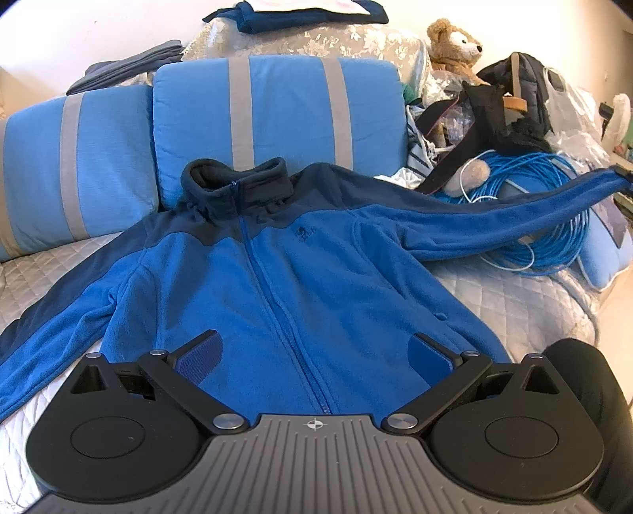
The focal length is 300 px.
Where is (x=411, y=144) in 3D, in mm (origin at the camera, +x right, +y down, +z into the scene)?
(243, -304, 659)

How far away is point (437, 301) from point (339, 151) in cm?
40.9

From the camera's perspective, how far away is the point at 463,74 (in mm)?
722

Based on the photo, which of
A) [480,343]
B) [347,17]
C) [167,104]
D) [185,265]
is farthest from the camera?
[347,17]

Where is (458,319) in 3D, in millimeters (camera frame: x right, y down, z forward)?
(173, 65, 317)

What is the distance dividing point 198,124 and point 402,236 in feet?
1.452

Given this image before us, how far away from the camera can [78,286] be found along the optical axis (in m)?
0.356

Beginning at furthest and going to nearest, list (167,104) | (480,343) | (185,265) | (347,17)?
(347,17) > (167,104) > (185,265) > (480,343)

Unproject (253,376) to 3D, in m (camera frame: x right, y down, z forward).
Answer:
(-0.061, 0.111, 0.271)

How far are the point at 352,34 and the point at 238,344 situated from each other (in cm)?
79.4

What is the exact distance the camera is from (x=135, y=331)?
0.286 metres

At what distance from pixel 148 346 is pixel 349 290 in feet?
0.829

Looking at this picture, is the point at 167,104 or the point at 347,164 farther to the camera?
the point at 347,164

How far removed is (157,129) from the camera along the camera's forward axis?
0.488 metres

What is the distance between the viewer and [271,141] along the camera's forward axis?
0.554 meters

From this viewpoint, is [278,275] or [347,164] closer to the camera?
[278,275]

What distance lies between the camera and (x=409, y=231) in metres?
0.445

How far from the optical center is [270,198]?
20.70 inches

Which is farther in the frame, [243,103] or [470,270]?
[243,103]

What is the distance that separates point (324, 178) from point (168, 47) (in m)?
0.517

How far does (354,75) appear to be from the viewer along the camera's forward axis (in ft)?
1.853

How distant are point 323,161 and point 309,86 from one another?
173mm

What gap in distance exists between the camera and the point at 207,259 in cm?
43.5
